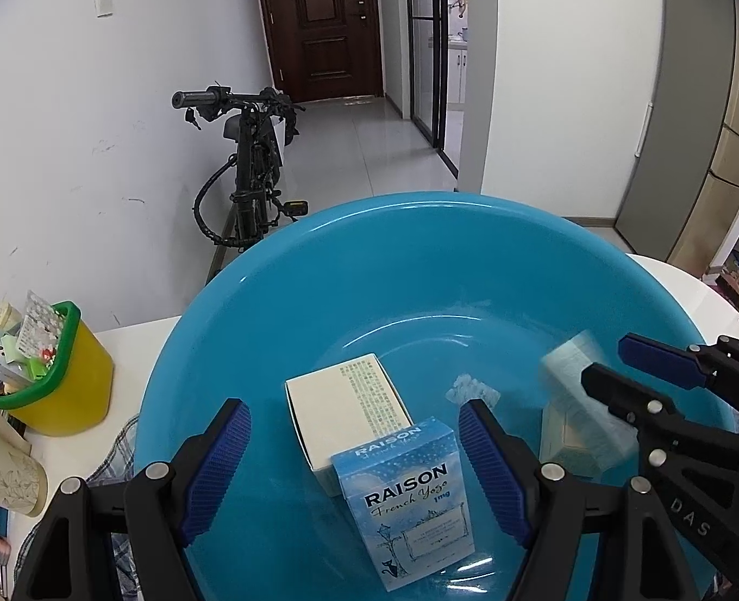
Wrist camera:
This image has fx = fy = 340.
The spot at (502, 419) has a depth from the camera of 22.3 cm.
Looking through the camera, the spot at (307, 174) is about 208.1 cm away.
How much farther the spot at (388, 349) is than the spot at (174, 572) from the camera: 22.6 cm.
In terms of distance to the camera, between the spot at (301, 84) and the spot at (320, 597) the larger belongs to the spot at (301, 84).
In this image, the depth of the spot at (431, 434) is roughly 14.3 cm.
